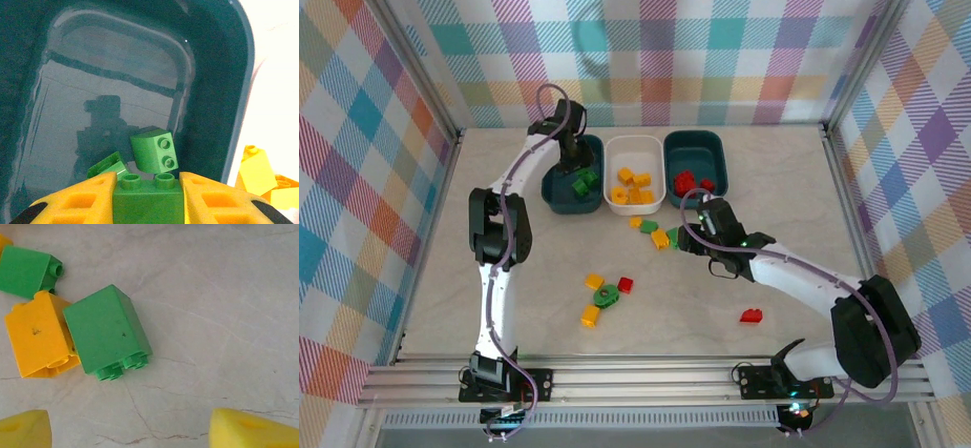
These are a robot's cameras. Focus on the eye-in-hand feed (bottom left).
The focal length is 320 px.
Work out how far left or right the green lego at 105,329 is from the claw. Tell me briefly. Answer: 0.011 m left to line up with the green lego at 105,329.
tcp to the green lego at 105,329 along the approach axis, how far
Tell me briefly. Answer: The green lego at 105,329 is 0.075 m ahead.
